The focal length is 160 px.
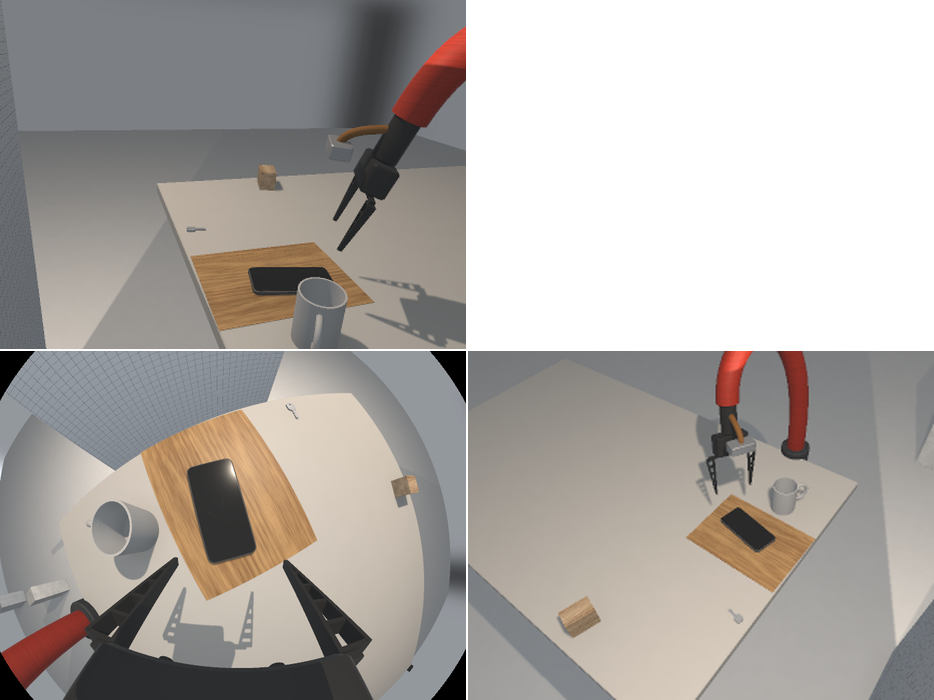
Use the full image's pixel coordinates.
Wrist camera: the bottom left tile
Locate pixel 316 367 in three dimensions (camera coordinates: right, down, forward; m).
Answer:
(1.095, -2.087, 1.243)

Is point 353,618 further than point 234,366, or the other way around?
point 234,366

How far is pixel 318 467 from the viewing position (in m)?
0.264

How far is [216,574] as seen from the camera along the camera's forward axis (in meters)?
0.240

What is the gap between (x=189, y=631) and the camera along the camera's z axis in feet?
0.755

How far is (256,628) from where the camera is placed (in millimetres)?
238

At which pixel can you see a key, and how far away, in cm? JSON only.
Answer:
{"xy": [292, 409], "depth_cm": 26.8}

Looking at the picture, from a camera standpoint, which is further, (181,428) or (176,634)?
(181,428)

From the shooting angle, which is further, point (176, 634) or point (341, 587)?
point (341, 587)

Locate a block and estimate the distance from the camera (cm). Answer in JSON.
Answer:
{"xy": [405, 485], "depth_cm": 23.8}

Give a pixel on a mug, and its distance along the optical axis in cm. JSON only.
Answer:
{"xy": [117, 529], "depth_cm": 21.3}

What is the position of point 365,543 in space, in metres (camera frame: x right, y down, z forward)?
(0.274, 0.037, 0.261)

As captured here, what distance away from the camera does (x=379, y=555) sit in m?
0.263

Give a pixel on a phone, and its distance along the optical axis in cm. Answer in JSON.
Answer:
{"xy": [220, 511], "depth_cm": 23.8}

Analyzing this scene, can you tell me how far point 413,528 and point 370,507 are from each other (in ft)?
0.832

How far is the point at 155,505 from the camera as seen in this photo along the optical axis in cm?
24.2

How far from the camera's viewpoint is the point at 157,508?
242 mm

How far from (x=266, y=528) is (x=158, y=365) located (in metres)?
0.570

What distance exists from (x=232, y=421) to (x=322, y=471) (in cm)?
19.1

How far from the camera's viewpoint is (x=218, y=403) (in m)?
0.610

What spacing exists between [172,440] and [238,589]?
275 mm
